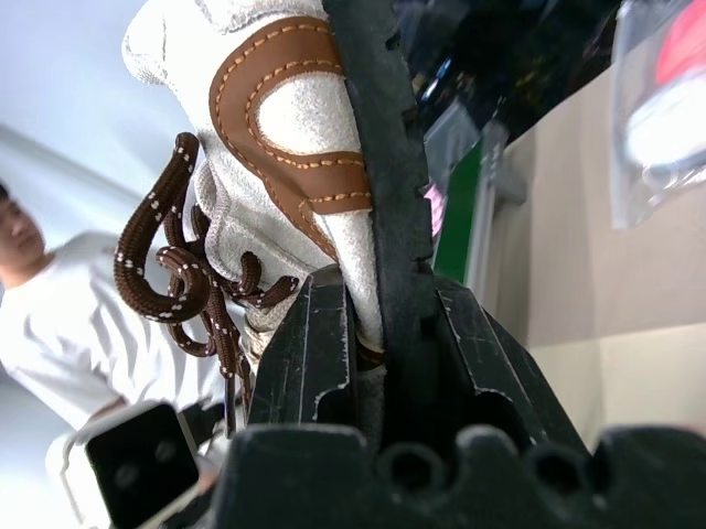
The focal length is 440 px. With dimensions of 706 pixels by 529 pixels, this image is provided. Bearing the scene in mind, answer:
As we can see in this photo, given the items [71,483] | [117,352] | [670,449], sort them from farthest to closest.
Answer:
1. [117,352]
2. [71,483]
3. [670,449]

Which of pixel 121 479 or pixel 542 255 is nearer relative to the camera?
pixel 121 479

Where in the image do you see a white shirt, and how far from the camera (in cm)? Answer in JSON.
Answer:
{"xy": [55, 331], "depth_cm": 90.5}

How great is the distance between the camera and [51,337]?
0.904 m

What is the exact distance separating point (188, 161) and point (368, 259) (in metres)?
0.068

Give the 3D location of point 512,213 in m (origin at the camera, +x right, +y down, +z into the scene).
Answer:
(0.204, -0.059, 0.542)

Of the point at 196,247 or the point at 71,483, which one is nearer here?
the point at 196,247

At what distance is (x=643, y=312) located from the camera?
32.0cm

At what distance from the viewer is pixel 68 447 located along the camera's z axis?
0.165 m

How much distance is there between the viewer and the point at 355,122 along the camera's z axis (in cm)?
7.9

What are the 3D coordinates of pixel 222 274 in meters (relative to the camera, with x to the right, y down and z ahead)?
(-0.036, 0.004, 0.125)

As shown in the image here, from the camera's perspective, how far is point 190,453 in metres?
0.186

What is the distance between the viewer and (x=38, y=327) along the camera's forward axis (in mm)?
901

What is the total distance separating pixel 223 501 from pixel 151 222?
84 millimetres

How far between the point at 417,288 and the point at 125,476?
0.156m

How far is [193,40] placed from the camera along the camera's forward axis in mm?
90

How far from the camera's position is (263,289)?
0.410ft
